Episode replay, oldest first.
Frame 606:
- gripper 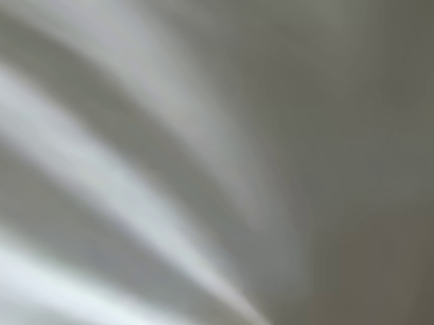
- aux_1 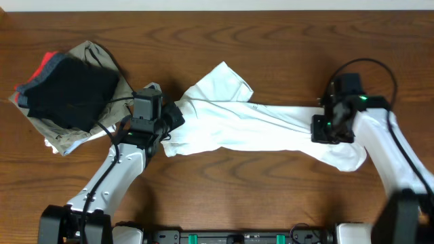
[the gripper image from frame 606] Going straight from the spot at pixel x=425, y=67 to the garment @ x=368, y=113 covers 1.8 cm.
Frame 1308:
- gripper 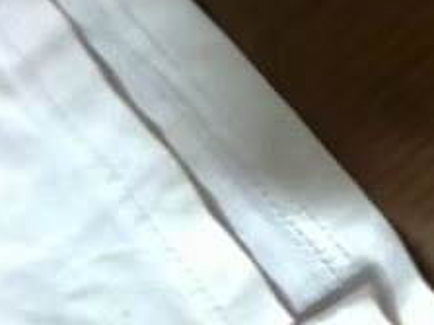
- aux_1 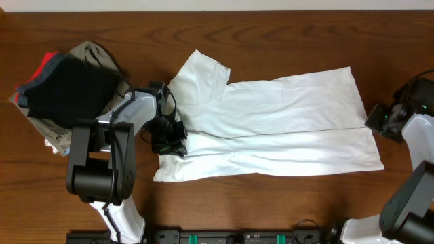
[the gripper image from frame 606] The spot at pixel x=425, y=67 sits 14.4 cm from the camera.
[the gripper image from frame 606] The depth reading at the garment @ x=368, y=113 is 15.2 cm.
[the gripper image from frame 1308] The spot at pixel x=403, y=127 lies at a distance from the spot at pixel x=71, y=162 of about 8.0 cm.
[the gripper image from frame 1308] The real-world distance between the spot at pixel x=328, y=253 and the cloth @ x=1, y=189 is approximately 8.2 cm.
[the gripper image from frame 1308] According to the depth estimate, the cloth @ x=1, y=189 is 17.0 cm from the camera.
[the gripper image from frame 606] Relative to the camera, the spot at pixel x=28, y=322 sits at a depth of 20.1 cm.
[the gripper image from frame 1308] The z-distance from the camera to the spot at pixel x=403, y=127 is 13.9 cm.
